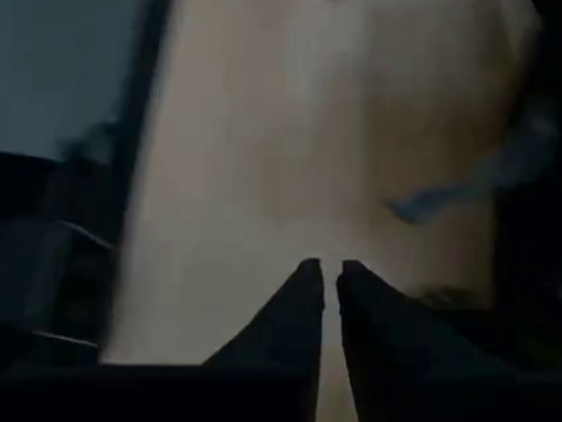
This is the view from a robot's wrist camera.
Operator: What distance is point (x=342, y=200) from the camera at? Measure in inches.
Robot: 8.4
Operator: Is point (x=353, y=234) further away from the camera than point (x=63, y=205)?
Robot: Yes.
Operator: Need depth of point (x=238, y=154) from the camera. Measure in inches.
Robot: 8.9
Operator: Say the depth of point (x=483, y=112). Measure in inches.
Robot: 8.9
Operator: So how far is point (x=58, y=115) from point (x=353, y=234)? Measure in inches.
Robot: 7.0
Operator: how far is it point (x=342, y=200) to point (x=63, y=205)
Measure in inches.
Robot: 4.9
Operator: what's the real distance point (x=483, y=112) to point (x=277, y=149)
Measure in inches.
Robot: 4.4
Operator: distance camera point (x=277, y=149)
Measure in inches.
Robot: 8.9
